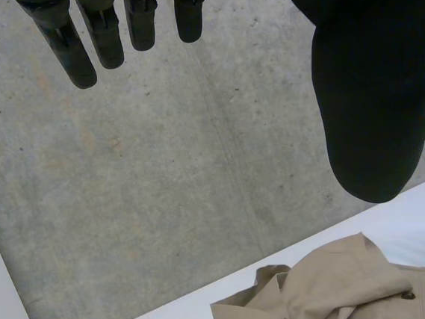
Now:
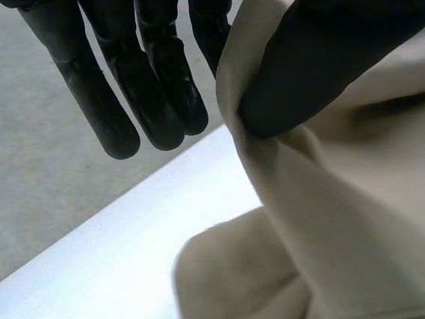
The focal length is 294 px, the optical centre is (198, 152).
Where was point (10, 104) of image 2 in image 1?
[131, 189]
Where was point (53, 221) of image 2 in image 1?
[136, 298]
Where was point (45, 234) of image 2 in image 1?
[126, 309]
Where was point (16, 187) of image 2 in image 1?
[115, 260]
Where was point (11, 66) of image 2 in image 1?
[141, 159]
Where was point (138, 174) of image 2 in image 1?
[219, 270]
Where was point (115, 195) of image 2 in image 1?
[195, 285]
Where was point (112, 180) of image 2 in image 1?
[195, 270]
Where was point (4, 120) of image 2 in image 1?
[123, 201]
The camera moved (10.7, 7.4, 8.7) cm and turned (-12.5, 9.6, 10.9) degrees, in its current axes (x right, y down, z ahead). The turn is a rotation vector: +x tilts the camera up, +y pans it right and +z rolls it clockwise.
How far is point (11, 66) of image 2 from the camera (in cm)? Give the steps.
Match in image 1: (141, 159)
Lens distortion: small
With the camera's turn undone = (141, 159) rotated by (12.5, -9.6, -10.9) degrees = (83, 110)
Parallax in x = 83 - 11 = 72 px
Pixels from centre = 83 - 198 = -115 px
Depth = (focal length × move right - pixels from centre × move ahead) / parallax = (294 × 10.7 - (-115) × 8.7) / 72 = (3145.8 - (-1000.5)) / 72 = 4146.3 / 72 = 57.6 cm
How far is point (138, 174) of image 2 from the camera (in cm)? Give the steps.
Match in image 1: (219, 270)
Lens distortion: small
With the camera's turn undone = (219, 270) rotated by (12.5, -9.6, -10.9) degrees = (185, 199)
Parallax in x = 185 - 138 = 47 px
Pixels from centre = 185 - 198 = -13 px
Depth = (focal length × move right - pixels from centre × move ahead) / parallax = (294 × 10.7 - (-13) × 8.7) / 47 = (3145.8 - (-113.1)) / 47 = 3258.9 / 47 = 69.3 cm
